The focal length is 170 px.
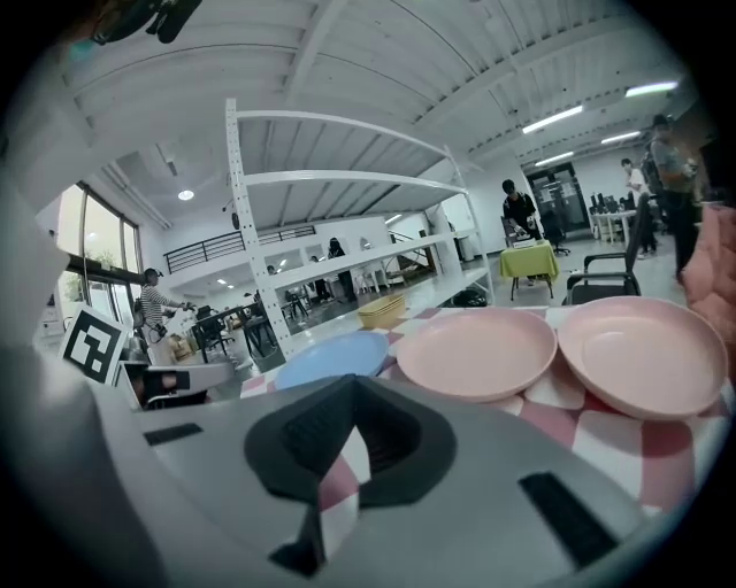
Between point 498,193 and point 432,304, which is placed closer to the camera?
point 432,304

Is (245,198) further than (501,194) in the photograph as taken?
No

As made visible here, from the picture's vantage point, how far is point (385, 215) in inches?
66.02

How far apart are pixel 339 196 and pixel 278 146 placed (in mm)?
507

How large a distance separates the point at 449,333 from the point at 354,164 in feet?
5.068

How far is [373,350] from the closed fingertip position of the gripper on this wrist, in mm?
274

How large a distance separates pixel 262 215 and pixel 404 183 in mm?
886

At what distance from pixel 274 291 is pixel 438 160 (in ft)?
6.637

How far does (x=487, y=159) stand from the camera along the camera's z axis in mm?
3177

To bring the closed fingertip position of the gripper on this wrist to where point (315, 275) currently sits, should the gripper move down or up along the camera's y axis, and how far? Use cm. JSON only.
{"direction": "up", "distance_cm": 12.2}

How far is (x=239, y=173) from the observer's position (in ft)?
1.684

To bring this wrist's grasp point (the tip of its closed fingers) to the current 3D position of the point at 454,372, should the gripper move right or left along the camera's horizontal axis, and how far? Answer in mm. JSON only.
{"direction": "right", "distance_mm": 154}

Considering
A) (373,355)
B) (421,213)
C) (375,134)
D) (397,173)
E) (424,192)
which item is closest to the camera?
(373,355)

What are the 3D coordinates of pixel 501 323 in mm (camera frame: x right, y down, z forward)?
(295, 63, 296)

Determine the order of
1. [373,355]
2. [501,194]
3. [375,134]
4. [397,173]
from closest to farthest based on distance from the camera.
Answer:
1. [373,355]
2. [375,134]
3. [397,173]
4. [501,194]

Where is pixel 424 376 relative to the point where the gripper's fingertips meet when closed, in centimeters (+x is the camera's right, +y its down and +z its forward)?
(10.7, 7.3, 13.2)

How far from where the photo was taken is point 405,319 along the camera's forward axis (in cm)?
53.0

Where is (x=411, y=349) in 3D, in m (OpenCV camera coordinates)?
(0.096, 0.105, 0.304)

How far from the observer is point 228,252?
508.3 centimetres

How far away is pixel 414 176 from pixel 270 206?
176.7 centimetres

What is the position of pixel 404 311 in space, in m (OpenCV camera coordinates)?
(0.158, 0.066, 0.592)

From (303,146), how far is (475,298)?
6.604ft

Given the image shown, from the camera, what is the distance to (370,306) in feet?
2.114

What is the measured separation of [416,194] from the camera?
1.304 meters

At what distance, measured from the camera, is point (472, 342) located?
284mm

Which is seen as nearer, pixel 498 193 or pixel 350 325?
pixel 350 325

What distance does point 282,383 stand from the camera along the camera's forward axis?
304 millimetres
